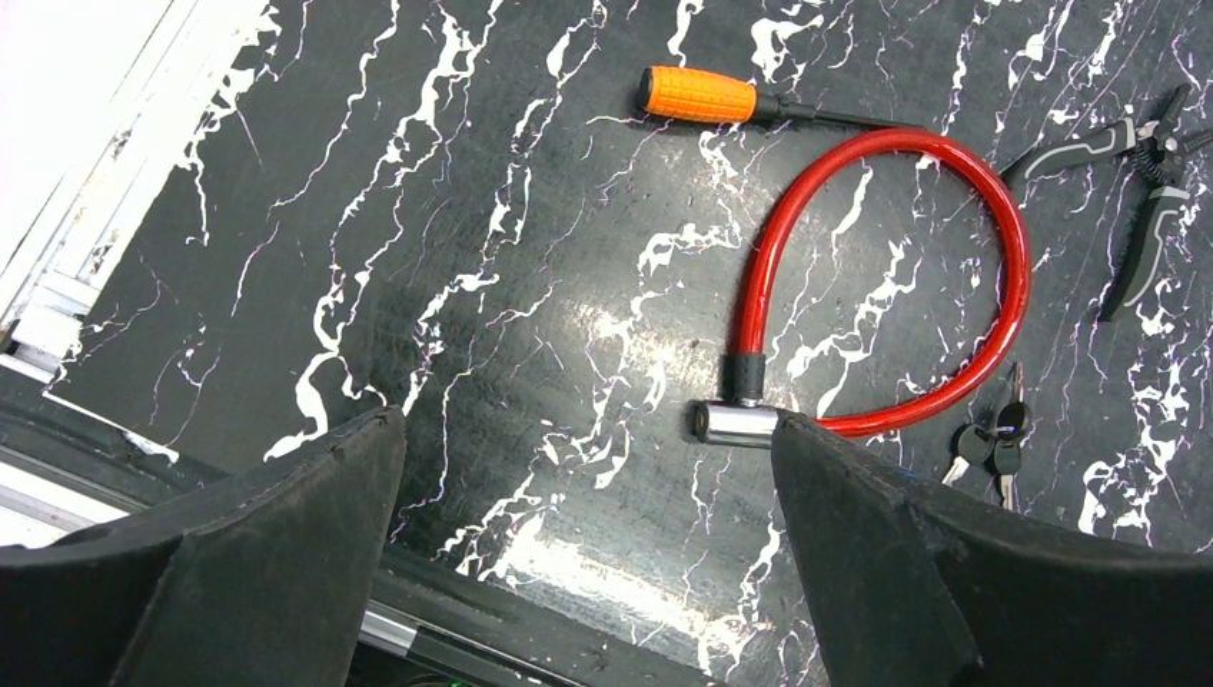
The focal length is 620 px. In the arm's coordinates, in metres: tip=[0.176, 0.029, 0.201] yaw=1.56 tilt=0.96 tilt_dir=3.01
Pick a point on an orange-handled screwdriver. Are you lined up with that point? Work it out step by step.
Orange-handled screwdriver: pixel (701, 96)
Going straight down, the gripper lands at: (530, 406)
Error right in the image ≈ 0.089 m
Error up in the image ≈ 0.170 m
Image right, in the arm's axes = (cos(yaw), sin(yaw)) = (cos(1.56), sin(1.56)) = (0.011, 1.000)
Image up, in the arm's axes = (-sin(yaw), cos(yaw)) = (-1.000, 0.011)
Move = error right × image right + error up × image up = 0.089 × (0.011, 1.000) + 0.170 × (-1.000, 0.011) = (-0.169, 0.091) m
Target = tip + move = (0.176, 0.029) + (-0.169, 0.091) = (0.007, 0.120) m
Distance to move = √((-0.169)² + 0.091²) = 0.192 m
Lined up (within 0.02 m)? 0.192 ≥ 0.02, so no
